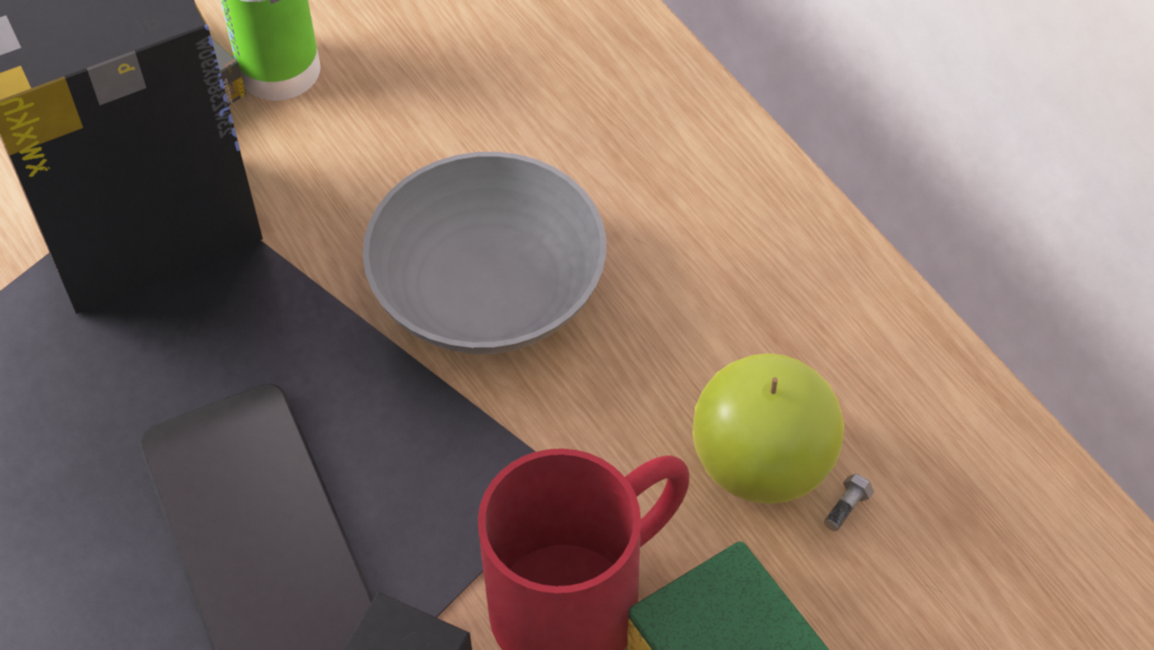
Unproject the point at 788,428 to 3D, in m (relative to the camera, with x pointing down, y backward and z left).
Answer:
(0.046, -0.807, -0.093)

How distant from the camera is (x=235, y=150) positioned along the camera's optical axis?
88.0 centimetres

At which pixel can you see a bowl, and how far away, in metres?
[485, 251], 0.932 metres

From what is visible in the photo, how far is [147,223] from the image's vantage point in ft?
2.92

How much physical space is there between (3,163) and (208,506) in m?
0.25

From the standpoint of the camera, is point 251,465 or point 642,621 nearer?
point 642,621

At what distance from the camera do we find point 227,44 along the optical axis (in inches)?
40.14

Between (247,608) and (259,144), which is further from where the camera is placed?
(259,144)

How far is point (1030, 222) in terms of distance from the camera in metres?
1.03

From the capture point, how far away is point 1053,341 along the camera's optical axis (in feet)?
3.52

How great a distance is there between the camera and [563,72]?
1.00 m

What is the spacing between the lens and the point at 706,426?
82.2cm

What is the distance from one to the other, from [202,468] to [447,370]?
12.7 centimetres

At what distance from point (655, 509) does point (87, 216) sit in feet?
0.99

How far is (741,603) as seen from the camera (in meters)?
0.78

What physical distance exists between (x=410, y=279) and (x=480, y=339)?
1.99 inches

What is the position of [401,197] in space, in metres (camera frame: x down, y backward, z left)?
(-0.064, -0.919, 0.088)

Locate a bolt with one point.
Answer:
(849, 500)

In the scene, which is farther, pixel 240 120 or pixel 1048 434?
pixel 240 120
